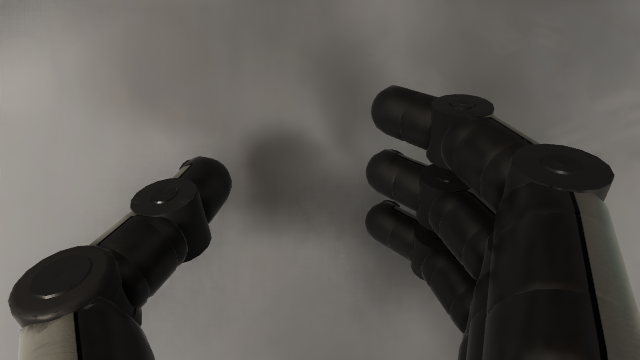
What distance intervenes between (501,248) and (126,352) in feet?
0.233

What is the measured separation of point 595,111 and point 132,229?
0.266 meters

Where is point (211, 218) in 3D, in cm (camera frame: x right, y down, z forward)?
(-3.6, 1.3, 12.4)

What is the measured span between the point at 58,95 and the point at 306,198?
113mm

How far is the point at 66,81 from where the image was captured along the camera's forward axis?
0.525 feet

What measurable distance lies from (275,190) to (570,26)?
9.08 inches

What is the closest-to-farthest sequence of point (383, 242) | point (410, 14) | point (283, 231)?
point (383, 242)
point (283, 231)
point (410, 14)

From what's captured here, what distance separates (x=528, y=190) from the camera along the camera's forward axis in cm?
6.9

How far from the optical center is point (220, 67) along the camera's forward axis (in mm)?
180

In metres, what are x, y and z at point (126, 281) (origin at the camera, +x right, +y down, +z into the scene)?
(-0.047, 0.025, 0.092)

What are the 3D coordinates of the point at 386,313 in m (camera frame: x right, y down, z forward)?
(0.030, 0.059, 0.167)

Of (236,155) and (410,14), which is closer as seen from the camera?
(236,155)

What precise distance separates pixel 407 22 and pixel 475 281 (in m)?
0.161

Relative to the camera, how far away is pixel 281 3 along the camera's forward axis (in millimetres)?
198

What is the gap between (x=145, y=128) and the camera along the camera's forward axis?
0.163m

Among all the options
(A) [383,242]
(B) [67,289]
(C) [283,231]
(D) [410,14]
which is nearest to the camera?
(B) [67,289]

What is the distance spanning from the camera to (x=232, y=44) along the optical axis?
7.27 inches

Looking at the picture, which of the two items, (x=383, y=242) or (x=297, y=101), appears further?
(x=297, y=101)

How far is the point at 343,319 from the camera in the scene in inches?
6.37

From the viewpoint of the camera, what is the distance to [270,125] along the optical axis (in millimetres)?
178

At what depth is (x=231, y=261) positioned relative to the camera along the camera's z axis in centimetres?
15.7

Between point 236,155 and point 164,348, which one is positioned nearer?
point 164,348

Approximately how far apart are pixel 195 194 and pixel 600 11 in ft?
0.998
